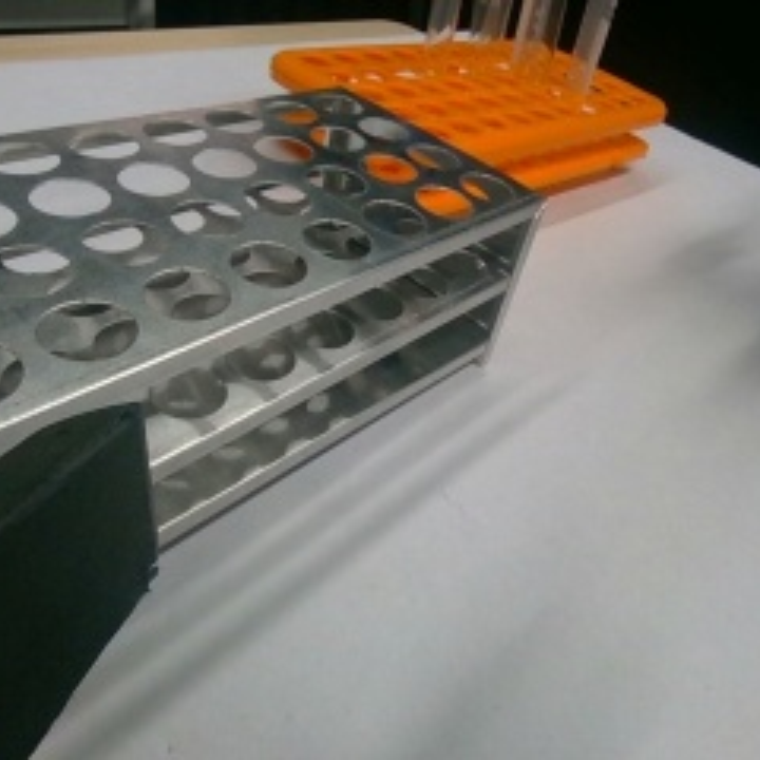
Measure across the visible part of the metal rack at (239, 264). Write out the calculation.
True size ≈ 12.5 cm
Edge pixels: (108, 120), (167, 547)
Size in the image = √((167 − 108)² + (547 − 120)²) = 431 px
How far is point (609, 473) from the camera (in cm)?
25.0
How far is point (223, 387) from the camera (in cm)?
17.1
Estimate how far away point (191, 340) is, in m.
0.142
